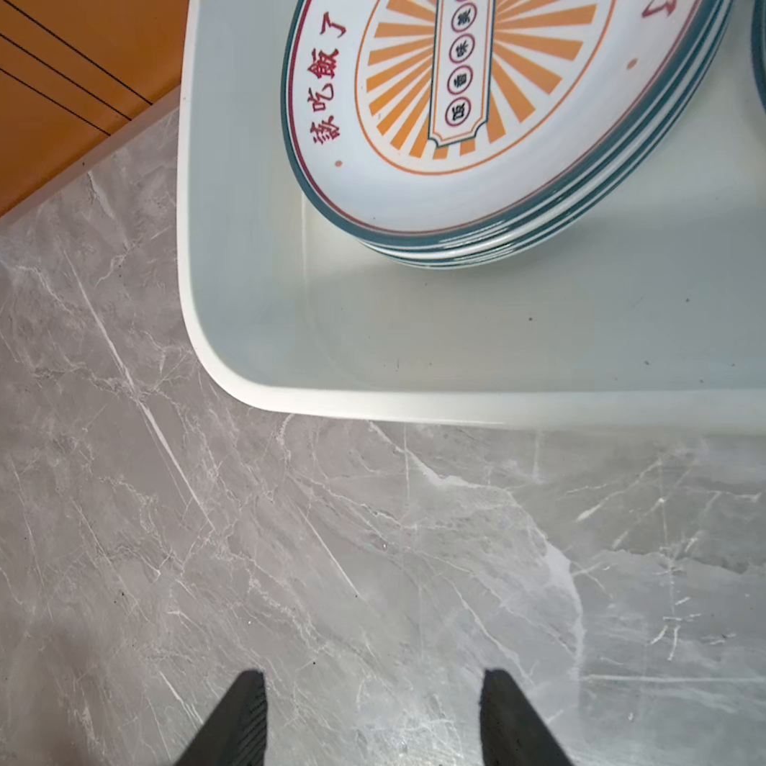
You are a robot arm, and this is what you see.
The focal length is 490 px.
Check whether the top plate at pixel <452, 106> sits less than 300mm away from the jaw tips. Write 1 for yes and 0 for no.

1

